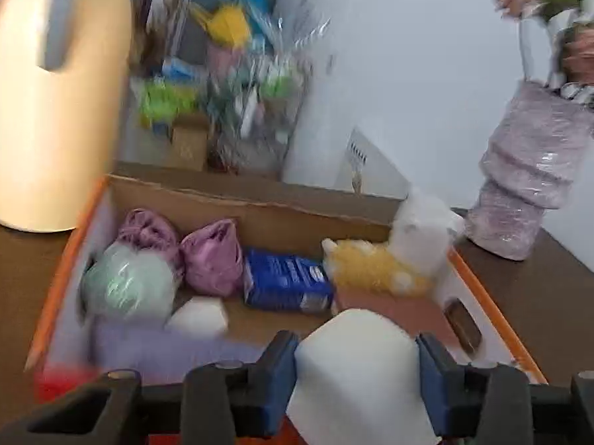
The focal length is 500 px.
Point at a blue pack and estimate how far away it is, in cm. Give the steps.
Pixel: (286, 280)
Endpoints: (243, 277), (333, 290)
Span in pixels = √((333 − 243)² + (290 − 277)²) = 91 px
Physical span ≈ 7.9 cm
Depth = focal length × physical span / span in pixels = 500 × 7.9 / 91 = 43.4 cm
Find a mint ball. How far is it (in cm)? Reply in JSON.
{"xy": [131, 283], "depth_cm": 30.5}
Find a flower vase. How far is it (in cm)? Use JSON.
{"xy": [534, 170], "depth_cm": 62.3}
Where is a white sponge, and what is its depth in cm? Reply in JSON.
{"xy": [359, 402], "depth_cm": 12.9}
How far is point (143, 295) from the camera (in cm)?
30.6
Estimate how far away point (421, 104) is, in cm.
131.5
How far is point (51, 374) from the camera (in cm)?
20.3
